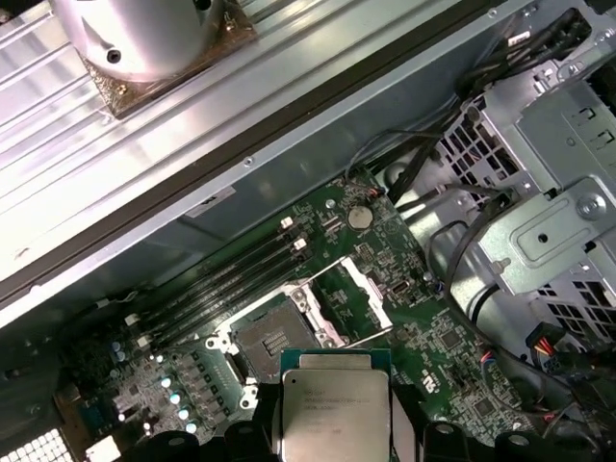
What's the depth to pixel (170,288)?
32.1 centimetres
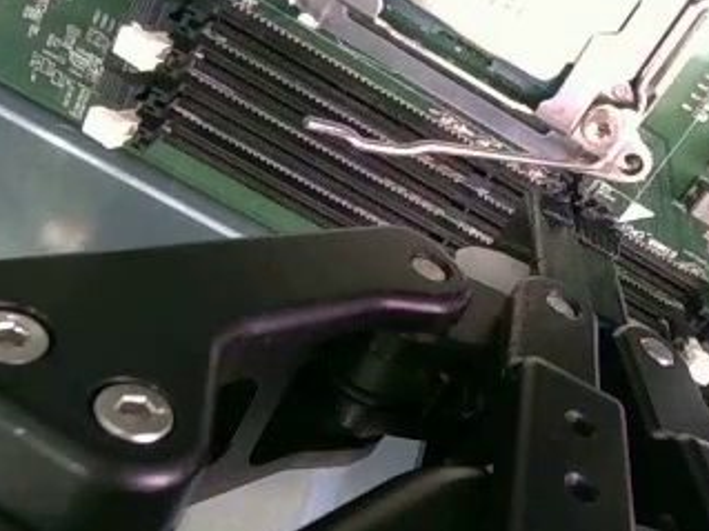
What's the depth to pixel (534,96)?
19.5 centimetres
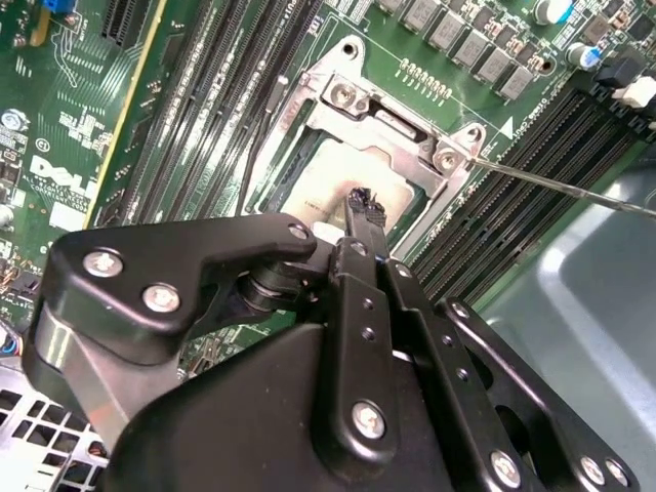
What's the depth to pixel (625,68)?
12.6 centimetres
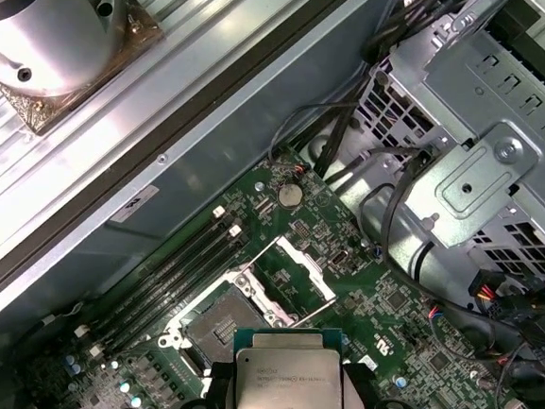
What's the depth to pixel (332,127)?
34.6 centimetres
